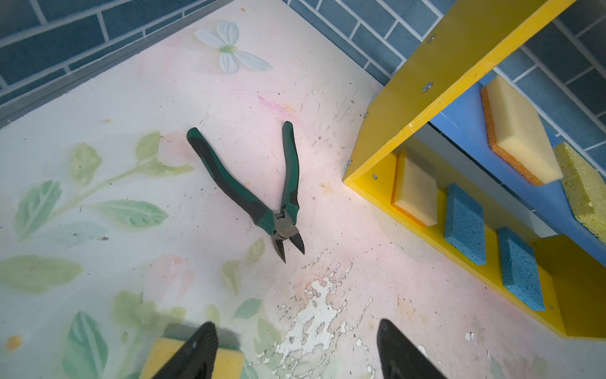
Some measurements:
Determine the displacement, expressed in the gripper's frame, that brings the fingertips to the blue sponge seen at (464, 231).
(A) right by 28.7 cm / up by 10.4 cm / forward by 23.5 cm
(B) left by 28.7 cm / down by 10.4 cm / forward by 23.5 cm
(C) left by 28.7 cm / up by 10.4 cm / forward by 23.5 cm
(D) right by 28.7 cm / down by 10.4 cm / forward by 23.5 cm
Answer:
D
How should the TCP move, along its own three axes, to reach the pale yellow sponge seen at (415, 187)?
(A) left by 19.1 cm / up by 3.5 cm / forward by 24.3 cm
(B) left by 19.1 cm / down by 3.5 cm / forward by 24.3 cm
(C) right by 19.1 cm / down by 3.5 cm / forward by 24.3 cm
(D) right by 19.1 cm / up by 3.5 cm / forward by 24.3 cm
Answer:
C
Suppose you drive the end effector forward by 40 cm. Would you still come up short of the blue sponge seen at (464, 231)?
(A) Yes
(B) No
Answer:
B
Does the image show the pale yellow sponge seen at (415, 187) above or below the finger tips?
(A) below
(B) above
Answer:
B
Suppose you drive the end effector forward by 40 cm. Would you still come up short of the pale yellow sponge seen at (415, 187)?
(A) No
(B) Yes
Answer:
A
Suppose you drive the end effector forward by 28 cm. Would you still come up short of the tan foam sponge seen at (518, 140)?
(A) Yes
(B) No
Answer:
B
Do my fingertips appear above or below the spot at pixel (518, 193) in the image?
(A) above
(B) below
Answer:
B
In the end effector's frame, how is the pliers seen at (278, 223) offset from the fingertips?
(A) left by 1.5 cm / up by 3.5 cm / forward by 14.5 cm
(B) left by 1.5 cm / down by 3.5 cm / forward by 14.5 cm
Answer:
B
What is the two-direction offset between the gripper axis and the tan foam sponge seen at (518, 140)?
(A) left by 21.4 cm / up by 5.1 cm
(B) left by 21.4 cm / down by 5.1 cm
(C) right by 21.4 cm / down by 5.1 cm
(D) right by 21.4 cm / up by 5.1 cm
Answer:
D
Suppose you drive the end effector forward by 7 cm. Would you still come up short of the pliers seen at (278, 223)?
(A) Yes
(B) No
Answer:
A
